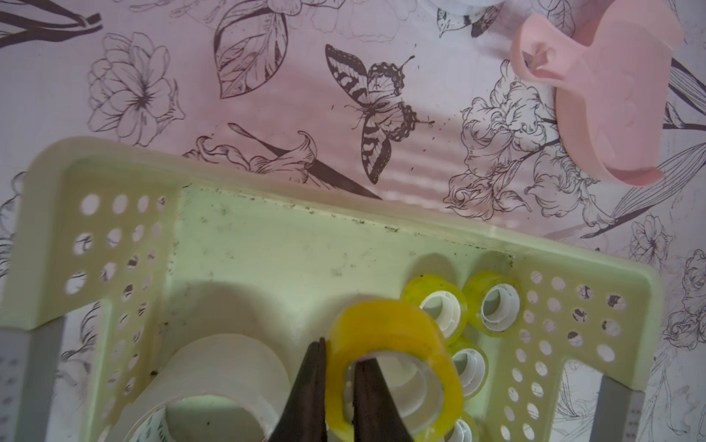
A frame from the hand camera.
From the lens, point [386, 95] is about 0.186 meters away.
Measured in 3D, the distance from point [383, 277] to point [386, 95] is 0.129 meters.
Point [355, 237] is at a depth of 0.186 meters.
